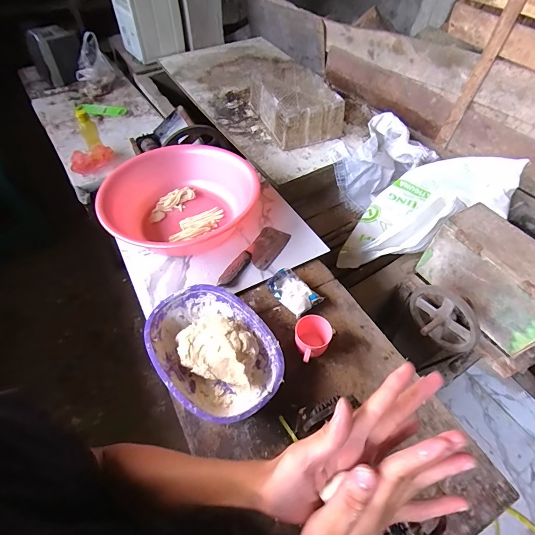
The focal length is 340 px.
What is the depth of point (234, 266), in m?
0.841
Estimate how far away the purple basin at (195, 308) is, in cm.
69.1
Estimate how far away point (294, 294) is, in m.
0.794
